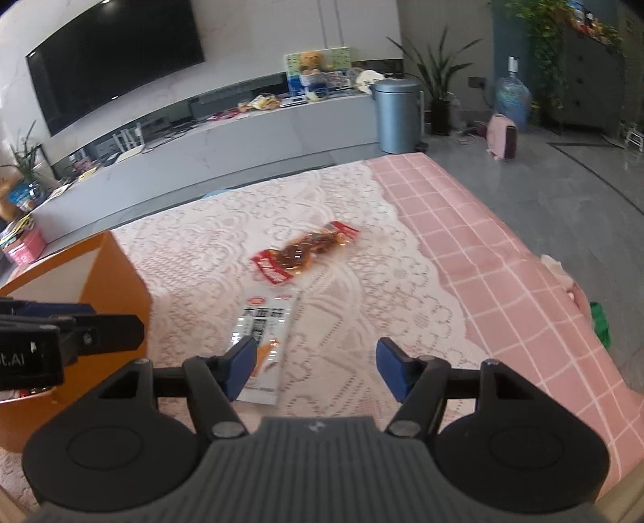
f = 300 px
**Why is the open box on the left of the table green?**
The open box on the left isn't green; it's orange.

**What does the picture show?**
A robot gripper faces a table with a lace cloth holding two packaged items and an orange box, in a room with a wall-mounted TV, plants and a grey floor.

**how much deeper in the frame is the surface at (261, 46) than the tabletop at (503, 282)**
107.3 centimeters

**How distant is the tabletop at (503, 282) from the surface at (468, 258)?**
5.3 centimeters

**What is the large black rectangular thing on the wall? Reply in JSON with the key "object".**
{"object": "television"}

